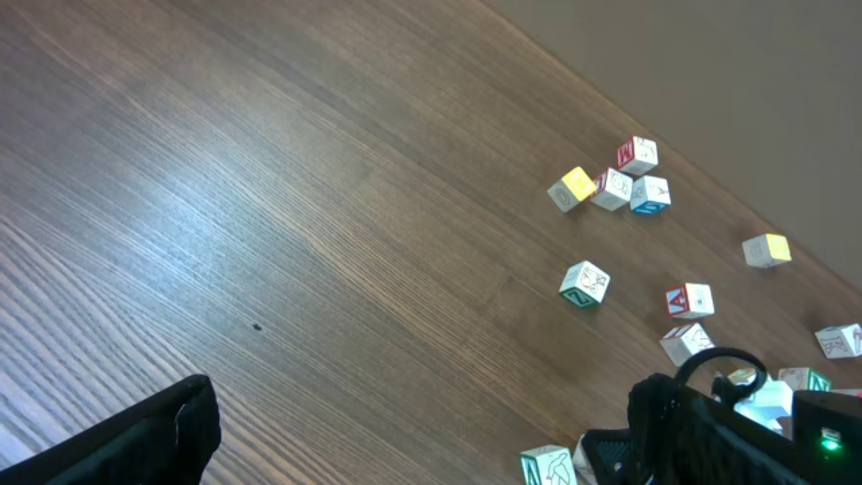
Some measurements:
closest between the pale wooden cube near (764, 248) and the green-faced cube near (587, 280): green-faced cube
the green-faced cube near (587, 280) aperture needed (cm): 3.9
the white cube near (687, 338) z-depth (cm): 41.4
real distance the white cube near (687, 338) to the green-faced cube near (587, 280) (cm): 11.5
